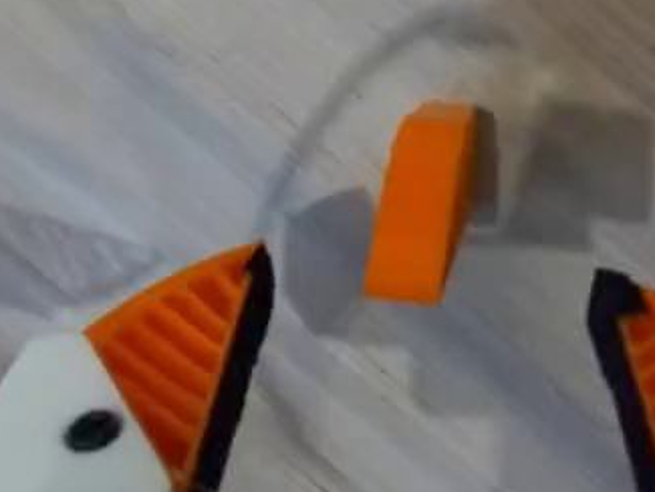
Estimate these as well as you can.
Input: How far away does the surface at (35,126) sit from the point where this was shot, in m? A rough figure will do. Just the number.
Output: 0.30
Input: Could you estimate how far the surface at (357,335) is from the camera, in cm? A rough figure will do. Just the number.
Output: 29
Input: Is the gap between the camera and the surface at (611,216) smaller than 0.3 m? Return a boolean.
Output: true
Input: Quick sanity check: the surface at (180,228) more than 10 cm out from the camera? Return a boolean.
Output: true
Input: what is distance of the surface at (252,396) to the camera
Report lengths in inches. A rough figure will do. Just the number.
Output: 12
